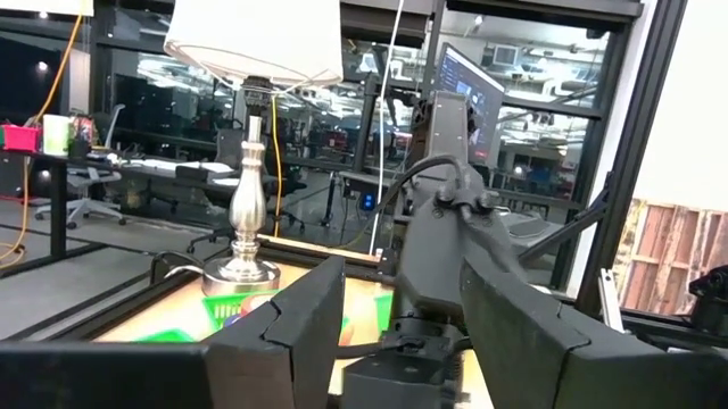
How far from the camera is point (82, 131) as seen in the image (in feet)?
7.49

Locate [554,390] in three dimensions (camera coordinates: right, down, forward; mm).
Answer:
(31, 30, 60)

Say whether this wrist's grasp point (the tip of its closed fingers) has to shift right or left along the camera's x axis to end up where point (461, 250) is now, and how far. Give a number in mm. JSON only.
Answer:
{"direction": "right", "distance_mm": 44}

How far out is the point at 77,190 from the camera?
11.788 ft

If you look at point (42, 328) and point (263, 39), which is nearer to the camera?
point (263, 39)

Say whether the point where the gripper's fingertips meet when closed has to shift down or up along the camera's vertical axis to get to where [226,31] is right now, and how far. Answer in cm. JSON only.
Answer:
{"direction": "up", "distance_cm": 24.5}

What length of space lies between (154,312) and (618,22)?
3.93m

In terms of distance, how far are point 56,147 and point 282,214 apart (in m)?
1.83

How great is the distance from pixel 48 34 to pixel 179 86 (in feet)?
4.28

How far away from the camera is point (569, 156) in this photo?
11.356ft

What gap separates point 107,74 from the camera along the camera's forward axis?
138.55 inches

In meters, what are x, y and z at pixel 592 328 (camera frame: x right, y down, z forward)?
(0.039, 0.021, 0.064)

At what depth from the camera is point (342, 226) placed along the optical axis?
137.15 inches

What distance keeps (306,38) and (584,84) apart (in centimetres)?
367.4

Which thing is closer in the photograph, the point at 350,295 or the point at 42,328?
the point at 350,295

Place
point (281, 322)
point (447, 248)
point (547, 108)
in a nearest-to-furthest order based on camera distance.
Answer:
point (281, 322) → point (447, 248) → point (547, 108)

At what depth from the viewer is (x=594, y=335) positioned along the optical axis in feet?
0.20

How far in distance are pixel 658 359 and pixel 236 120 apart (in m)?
3.84

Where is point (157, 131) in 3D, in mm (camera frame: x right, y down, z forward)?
(-2043, -755, 3560)

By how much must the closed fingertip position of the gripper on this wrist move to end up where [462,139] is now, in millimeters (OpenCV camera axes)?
(91, -93, 281)

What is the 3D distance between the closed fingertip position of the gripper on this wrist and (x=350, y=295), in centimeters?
58.4

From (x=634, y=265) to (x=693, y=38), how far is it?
185.1 cm

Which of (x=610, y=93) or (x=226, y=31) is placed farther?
(x=610, y=93)

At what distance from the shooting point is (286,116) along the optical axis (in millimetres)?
3529

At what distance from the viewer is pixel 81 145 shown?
2.23 meters

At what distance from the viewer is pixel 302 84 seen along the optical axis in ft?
1.95

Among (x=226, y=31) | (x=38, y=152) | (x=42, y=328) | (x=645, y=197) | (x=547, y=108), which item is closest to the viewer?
(x=226, y=31)
